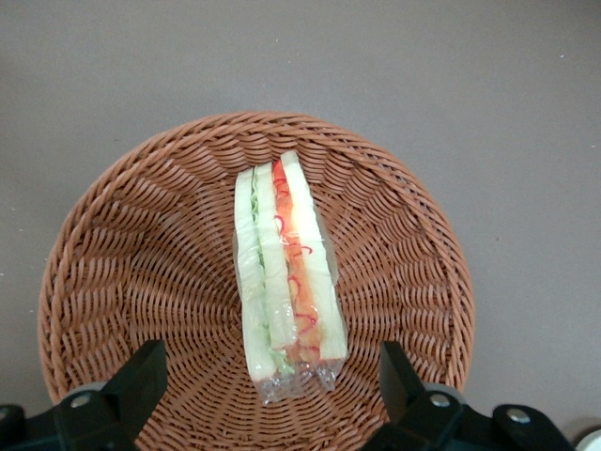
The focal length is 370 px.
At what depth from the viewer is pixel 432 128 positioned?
0.296 meters

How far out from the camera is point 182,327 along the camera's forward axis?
0.283 m

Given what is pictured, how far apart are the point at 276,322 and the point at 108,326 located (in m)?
0.167

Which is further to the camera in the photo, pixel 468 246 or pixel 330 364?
pixel 468 246

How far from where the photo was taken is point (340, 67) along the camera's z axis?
289 mm

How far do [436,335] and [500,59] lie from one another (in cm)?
22.8

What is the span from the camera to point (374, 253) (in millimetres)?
285

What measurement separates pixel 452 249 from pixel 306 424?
0.591ft

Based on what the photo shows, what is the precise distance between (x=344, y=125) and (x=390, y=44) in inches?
2.92

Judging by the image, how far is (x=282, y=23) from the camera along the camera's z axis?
0.285 m

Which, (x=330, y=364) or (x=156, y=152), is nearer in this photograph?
(x=330, y=364)

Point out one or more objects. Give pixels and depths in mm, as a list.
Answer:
- sandwich (286, 278): 192 mm
- round reddish-brown basket (113, 282): 272 mm

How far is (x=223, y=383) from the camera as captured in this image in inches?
11.34

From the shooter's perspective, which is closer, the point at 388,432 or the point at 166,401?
the point at 388,432

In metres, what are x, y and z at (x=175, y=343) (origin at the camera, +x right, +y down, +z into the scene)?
(-0.100, 0.089, 0.285)

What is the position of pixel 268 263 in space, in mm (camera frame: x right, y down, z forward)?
(-19, 18, 201)

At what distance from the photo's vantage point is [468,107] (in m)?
0.296

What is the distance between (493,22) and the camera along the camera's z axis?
293 millimetres
